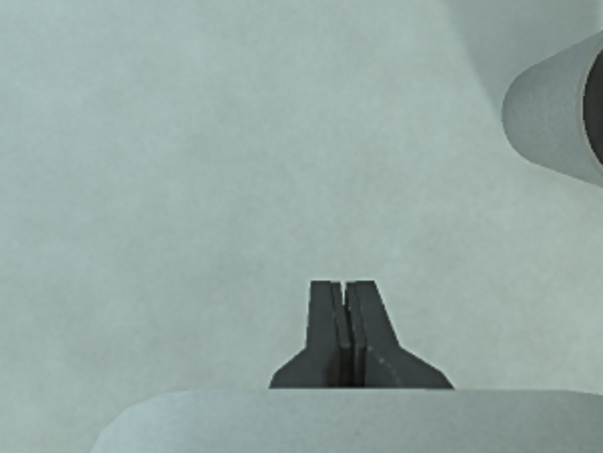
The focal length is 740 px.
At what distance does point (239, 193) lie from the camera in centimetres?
38.1

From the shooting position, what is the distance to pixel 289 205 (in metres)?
0.385

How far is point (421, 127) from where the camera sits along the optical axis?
1.280 ft

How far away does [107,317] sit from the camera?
14.90 inches

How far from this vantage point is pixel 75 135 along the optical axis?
1.198 ft

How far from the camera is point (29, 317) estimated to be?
37.3 cm
